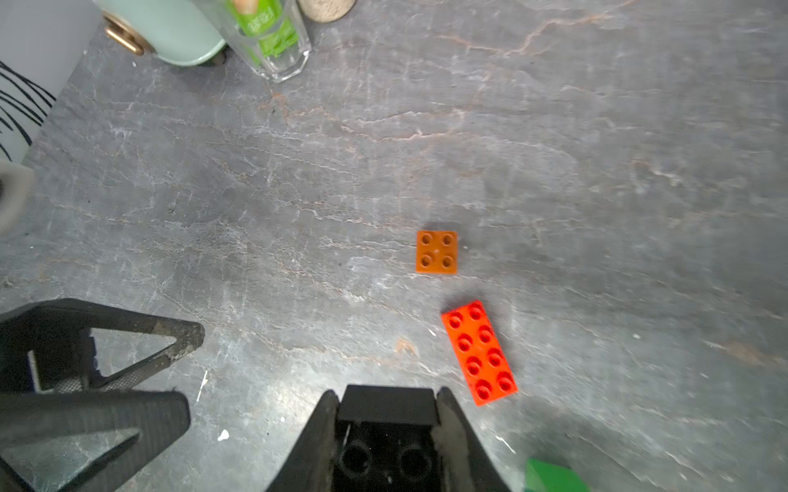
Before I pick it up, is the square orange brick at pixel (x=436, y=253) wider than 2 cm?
Yep.

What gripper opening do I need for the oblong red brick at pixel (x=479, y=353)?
Something like 3.2 cm.

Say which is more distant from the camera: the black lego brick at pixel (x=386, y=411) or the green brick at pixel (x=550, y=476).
My answer is the green brick.

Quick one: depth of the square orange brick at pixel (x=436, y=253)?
Roughly 21.6 cm from the viewpoint.

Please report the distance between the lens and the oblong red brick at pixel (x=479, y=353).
Somewhere near 20.2 cm.

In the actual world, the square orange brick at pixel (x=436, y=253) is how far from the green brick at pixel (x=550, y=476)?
My estimate is 16.1 cm.

